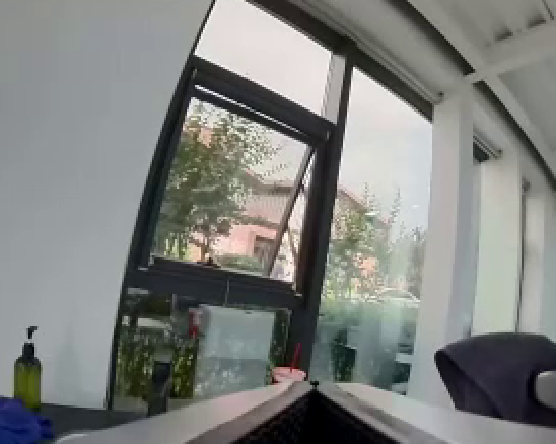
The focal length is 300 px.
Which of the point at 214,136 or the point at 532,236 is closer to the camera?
the point at 214,136

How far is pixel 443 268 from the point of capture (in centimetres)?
161.9

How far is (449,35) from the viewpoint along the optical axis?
4.967 ft

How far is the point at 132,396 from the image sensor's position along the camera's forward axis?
1103 mm

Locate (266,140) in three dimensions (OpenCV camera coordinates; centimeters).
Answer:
(-5.5, -38.1, 141.8)

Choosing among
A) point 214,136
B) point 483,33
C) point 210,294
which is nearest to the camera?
point 210,294

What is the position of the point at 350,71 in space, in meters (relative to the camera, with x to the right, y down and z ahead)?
(0.384, -0.837, 1.575)

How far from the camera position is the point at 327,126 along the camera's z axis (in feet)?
4.836

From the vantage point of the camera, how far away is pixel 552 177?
9.224 feet

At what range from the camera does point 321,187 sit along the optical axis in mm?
1429

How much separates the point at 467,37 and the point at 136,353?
2.430 metres

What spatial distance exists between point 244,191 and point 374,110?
1095 mm

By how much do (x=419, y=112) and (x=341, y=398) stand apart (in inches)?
92.25

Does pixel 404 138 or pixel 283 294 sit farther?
pixel 404 138

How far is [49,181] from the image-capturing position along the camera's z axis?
2.305ft

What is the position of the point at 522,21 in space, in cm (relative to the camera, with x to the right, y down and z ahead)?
(150.4, -131.3, 139.4)

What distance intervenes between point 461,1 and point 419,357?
2.186 metres

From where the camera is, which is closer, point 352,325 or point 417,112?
point 352,325

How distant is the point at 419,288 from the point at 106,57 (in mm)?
2115

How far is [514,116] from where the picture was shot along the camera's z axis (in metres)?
2.017

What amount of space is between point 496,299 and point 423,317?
3.417ft

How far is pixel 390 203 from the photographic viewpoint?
186.4 centimetres

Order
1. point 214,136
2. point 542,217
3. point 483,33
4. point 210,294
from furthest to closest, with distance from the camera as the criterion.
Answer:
1. point 542,217
2. point 483,33
3. point 214,136
4. point 210,294
